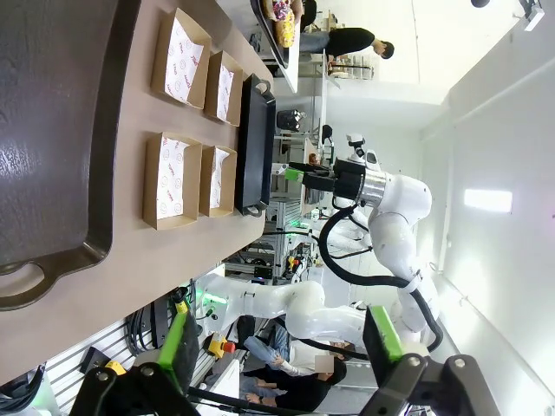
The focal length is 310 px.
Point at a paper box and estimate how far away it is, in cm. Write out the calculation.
Location: (172, 166)
Endpoints: (169, 228), (175, 133)
Apparent span = √((175 − 169)² + (228 − 133)²) = 95 px
True span ≈ 15.7 cm
Distance from the camera = focal length × true span / apparent span = 310 × 15.7 / 95 = 51.2 cm
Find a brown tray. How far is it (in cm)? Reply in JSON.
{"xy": [64, 54], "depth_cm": 24.8}
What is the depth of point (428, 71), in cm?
391.4
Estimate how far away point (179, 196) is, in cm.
54.3
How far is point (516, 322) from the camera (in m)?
2.040
